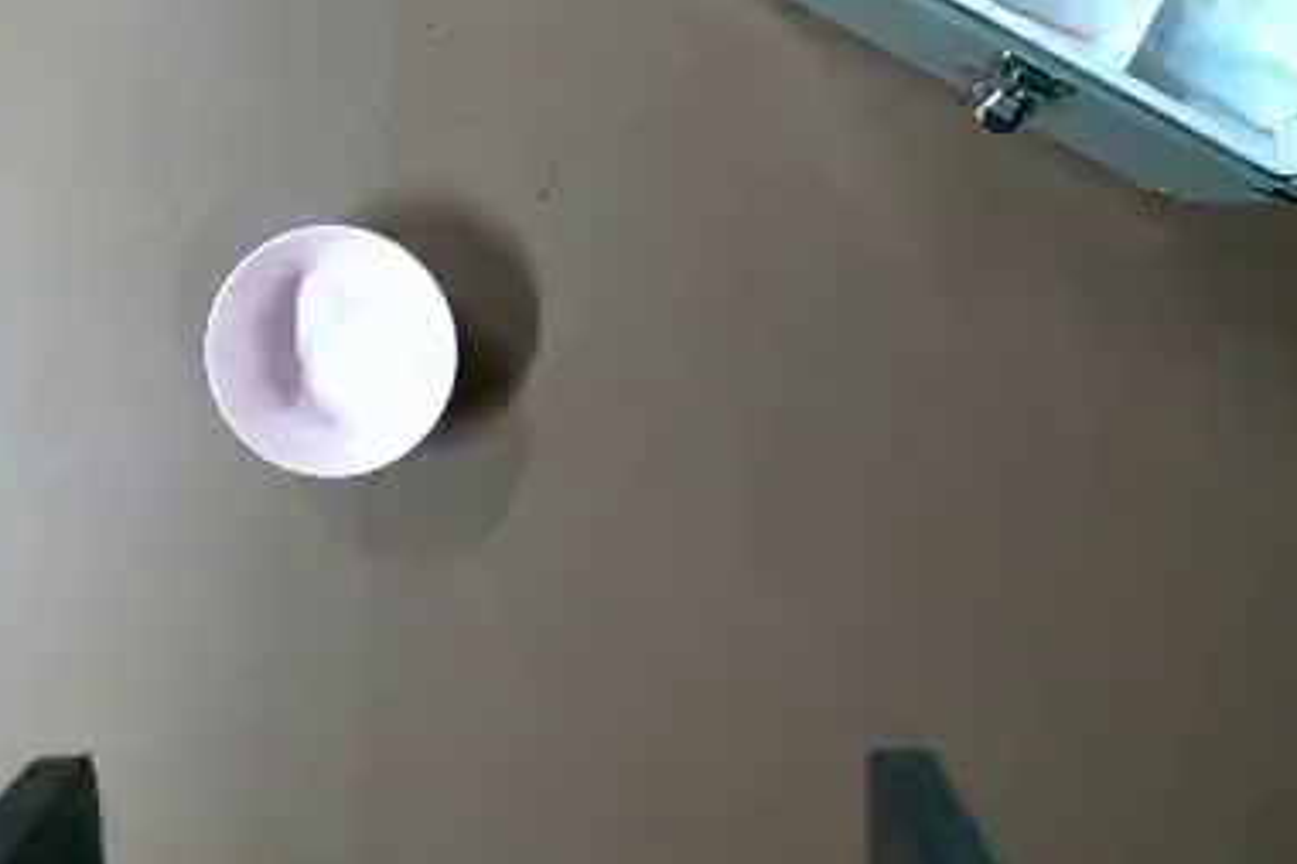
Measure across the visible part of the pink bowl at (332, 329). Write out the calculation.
Real size: about 12.0 cm
Edge pixels: (331, 227), (331, 476)
Apparent size = 476 - 227 = 249 px
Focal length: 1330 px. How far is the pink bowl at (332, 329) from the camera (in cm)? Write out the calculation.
Distance from the camera = focal length * real size / apparent size = 1330 * 12.0 / 249 = 64.1 cm
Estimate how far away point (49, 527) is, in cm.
67.7
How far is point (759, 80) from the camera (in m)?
0.65
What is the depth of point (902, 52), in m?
0.63
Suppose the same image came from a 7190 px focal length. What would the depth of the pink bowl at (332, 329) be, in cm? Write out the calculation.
Distance from the camera = focal length * real size / apparent size = 7190 * 12.0 / 249 = 346.5 cm
